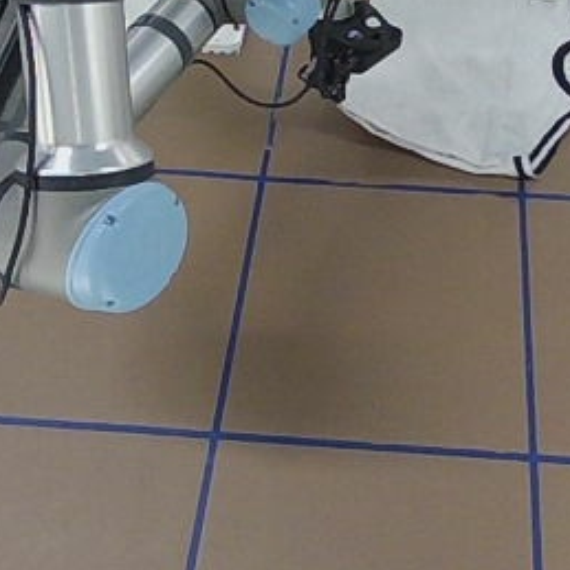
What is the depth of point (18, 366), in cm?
107.6
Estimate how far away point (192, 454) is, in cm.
100.8
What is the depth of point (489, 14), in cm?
146.6
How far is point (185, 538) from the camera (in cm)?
95.4
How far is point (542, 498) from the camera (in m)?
0.980
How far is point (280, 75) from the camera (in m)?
1.381
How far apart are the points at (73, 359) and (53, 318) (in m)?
0.074
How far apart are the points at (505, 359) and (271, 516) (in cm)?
35.8
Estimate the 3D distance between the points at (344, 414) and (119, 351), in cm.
31.5
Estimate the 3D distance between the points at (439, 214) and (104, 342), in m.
0.507
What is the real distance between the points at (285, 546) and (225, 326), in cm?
30.1
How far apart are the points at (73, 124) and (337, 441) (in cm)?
54.4
